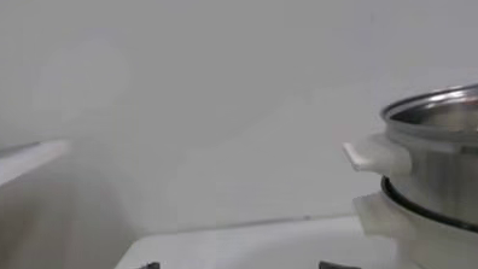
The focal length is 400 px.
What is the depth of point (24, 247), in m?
0.810
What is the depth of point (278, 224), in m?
0.713
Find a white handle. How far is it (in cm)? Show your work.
Location: (376, 155)
Endpoints: (347, 155), (409, 155)
Span in the image = 409 − 347 = 62 px
Real span ≈ 5.2 cm
Distance from the camera = focal length × real span / span in the image = 400 × 5.2 / 62 = 33.5 cm
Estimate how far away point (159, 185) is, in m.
0.736
